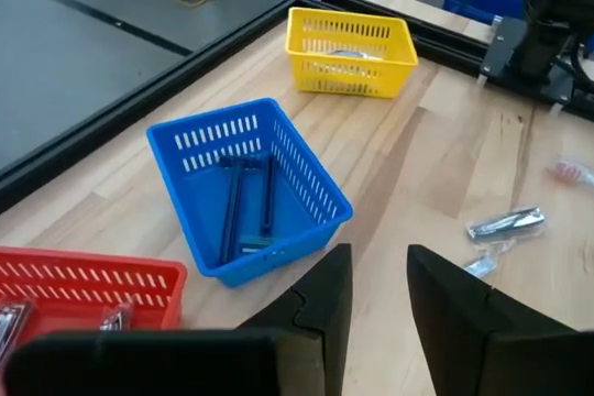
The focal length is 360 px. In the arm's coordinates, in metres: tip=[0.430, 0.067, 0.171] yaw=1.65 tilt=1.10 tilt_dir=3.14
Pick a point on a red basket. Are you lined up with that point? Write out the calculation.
Red basket: at (76, 284)
Where the gripper would land if lowered straight down: below the picture
Gap right in the picture: about -0.172 m
Gap up in the picture: about 0.057 m
Picture right, in the arm's axes = (cos(yaw), sin(yaw)) = (cos(1.65), sin(1.65)) = (-0.079, 0.997)
Picture up, in the arm's axes = (-sin(yaw), cos(yaw)) = (-0.997, -0.079)
Move = gap right * picture right + gap up * picture up = -0.172 * (-0.079, 0.997) + 0.057 * (-0.997, -0.079) = (-0.043, -0.176) m
Target = tip + move = (0.430, 0.067) + (-0.043, -0.176) = (0.387, -0.109) m
Distance to move = sqrt((-0.043)^2 + (-0.176)^2) = 0.181 m
Lined up (within 0.02 m)? 0.181 >= 0.02, so no
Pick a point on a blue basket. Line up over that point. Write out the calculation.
Blue basket: at (242, 130)
Where the gripper would land if lowered straight down: below the picture
Gap right in the picture: about -0.094 m
Gap up in the picture: about 0.218 m
Picture right, in the arm's axes = (cos(yaw), sin(yaw)) = (cos(1.65), sin(1.65)) = (-0.079, 0.997)
Picture up, in the arm's axes = (-sin(yaw), cos(yaw)) = (-0.997, -0.079)
Move = gap right * picture right + gap up * picture up = -0.094 * (-0.079, 0.997) + 0.218 * (-0.997, -0.079) = (-0.210, -0.111) m
Target = tip + move = (0.430, 0.067) + (-0.210, -0.111) = (0.220, -0.044) m
Distance to move = sqrt((-0.210)^2 + (-0.111)^2) = 0.238 m
Lined up to begin with (within 0.02 m)? 0.238 >= 0.02, so no
